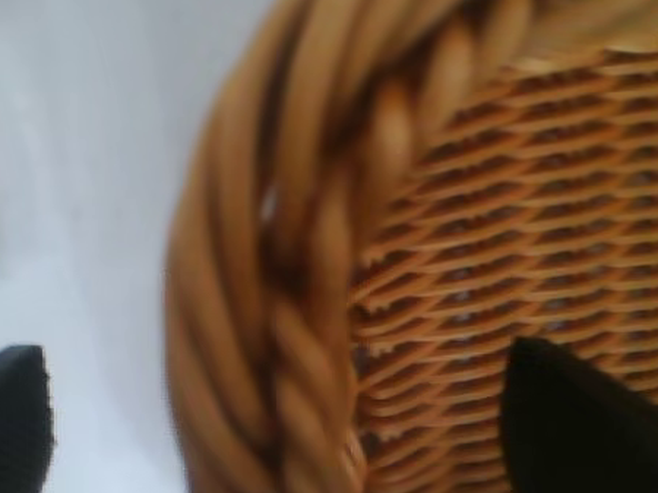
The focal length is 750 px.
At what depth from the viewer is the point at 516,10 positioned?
147 millimetres

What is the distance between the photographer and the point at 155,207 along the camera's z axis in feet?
0.48

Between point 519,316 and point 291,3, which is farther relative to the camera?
point 519,316

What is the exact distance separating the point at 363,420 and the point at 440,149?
0.06 m

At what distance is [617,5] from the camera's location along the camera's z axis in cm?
15.3

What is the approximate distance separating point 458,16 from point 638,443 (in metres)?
0.09

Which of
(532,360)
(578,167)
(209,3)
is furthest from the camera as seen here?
(578,167)

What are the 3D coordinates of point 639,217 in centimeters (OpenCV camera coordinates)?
(6.6, -0.6, 16.7)

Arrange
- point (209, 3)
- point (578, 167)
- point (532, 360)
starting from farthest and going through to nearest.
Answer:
1. point (578, 167)
2. point (209, 3)
3. point (532, 360)

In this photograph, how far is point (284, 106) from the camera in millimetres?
141

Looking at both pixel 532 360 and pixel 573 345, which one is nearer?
pixel 532 360

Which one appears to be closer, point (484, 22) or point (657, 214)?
point (484, 22)

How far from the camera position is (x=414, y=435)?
0.555ft

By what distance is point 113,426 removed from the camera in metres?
0.16

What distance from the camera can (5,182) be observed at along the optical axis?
136 millimetres

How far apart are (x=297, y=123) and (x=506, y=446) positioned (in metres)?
0.07

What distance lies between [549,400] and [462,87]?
6.4 cm

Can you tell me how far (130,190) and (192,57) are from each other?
0.03 metres

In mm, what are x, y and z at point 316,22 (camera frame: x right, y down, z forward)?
(-2, -42, 140)

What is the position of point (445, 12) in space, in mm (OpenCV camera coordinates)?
(22, -44, 144)

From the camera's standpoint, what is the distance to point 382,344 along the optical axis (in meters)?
0.16

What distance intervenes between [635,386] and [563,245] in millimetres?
45

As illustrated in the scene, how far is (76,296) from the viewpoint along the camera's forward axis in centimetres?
14.7
